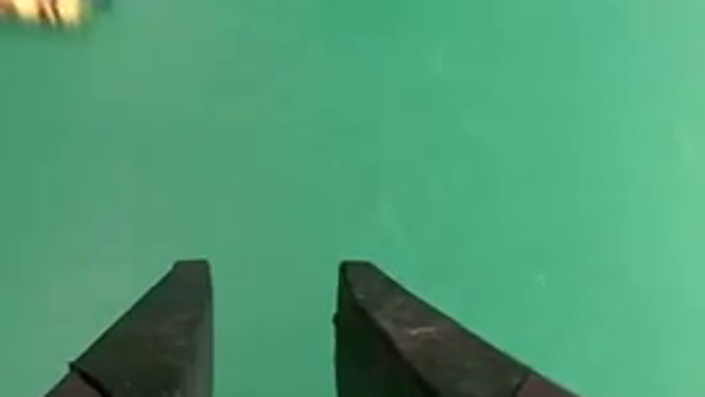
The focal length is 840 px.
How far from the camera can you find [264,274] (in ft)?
0.72

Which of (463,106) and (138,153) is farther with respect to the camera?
(463,106)

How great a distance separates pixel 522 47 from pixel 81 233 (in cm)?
13.9

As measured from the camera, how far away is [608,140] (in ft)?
0.83

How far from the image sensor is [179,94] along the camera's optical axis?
9.04 inches

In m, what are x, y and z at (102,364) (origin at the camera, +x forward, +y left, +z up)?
(0.075, 0.023, -0.015)

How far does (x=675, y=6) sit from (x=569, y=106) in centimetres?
5.3

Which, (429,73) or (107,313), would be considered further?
(429,73)

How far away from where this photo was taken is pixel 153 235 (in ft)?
0.71

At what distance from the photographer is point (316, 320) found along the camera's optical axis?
21.9 centimetres

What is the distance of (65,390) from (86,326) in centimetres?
14.2

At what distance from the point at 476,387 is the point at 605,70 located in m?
0.20

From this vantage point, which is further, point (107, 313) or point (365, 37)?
point (365, 37)

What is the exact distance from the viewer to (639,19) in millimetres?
271

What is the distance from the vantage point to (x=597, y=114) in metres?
0.26

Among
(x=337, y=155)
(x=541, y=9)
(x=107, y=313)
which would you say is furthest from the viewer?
(x=541, y=9)

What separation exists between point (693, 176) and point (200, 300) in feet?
0.65

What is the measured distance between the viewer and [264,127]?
23.2 centimetres

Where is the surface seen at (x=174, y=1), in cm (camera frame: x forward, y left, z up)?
(23.9, 5.2, 5.8)

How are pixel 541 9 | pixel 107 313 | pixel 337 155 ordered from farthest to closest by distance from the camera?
pixel 541 9, pixel 337 155, pixel 107 313

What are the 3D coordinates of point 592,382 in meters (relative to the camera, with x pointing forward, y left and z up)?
(0.230, -0.060, -0.047)

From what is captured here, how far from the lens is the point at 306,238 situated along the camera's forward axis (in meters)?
0.23

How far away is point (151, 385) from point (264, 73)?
0.17 metres
